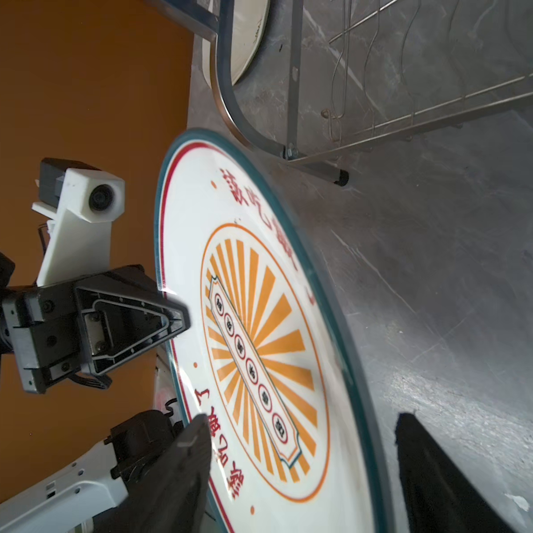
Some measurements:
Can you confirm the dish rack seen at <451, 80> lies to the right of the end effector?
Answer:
yes
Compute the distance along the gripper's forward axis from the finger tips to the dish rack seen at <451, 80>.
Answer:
216 millimetres
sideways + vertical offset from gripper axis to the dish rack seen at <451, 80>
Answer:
124 millimetres right and 99 millimetres up
